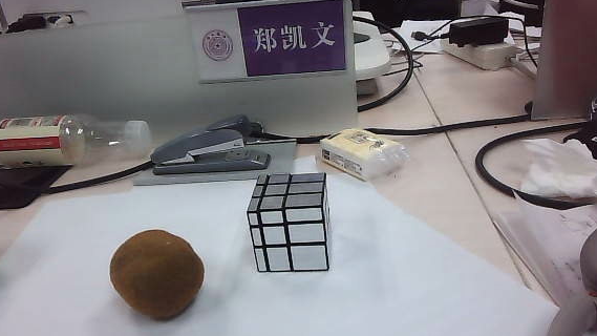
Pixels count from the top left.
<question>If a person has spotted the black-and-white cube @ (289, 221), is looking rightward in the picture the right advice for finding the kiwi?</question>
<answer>no</answer>
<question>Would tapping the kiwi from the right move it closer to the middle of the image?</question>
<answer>no</answer>
